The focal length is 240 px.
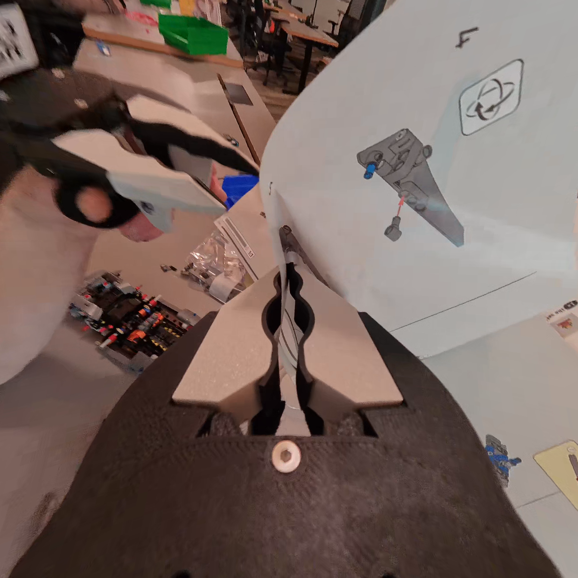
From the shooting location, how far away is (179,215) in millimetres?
603

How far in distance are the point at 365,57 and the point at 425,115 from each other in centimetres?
3.0

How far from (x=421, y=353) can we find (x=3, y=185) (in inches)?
46.15

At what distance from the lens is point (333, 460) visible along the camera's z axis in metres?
0.05

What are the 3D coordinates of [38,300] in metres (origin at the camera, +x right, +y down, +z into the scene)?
(-0.286, 0.013, 0.276)

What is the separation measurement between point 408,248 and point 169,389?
0.12 m

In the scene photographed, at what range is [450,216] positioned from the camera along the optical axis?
11.0 cm

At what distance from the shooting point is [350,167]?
0.333ft

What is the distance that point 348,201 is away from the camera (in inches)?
4.32

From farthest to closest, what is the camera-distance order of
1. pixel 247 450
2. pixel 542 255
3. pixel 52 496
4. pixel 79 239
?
1. pixel 52 496
2. pixel 79 239
3. pixel 542 255
4. pixel 247 450

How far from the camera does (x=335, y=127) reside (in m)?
0.09

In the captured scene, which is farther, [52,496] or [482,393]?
[52,496]

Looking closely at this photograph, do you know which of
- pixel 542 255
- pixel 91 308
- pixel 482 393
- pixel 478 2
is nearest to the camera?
pixel 478 2

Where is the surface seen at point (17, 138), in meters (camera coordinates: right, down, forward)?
(-0.155, -0.086, 0.139)

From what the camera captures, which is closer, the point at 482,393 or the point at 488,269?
the point at 488,269

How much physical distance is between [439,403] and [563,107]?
0.338ft

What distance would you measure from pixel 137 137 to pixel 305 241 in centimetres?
15.9

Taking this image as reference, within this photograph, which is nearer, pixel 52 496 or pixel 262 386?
pixel 262 386

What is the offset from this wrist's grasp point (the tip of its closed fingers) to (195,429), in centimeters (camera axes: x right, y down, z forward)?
(-2.3, 4.8, -9.5)

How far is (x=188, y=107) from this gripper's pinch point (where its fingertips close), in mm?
1150

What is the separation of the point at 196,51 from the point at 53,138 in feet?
5.33

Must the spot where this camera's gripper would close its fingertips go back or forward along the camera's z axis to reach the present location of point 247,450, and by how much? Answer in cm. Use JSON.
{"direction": "back", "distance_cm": 10.2}

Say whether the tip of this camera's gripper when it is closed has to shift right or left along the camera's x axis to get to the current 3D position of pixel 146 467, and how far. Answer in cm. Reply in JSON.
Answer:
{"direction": "left", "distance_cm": 2.9}

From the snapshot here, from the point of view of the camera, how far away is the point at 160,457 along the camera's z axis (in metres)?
0.05

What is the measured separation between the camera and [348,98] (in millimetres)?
86

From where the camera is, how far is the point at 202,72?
1227mm

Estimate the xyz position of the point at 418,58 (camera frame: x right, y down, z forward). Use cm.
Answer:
(4.4, -7.8, 8.2)
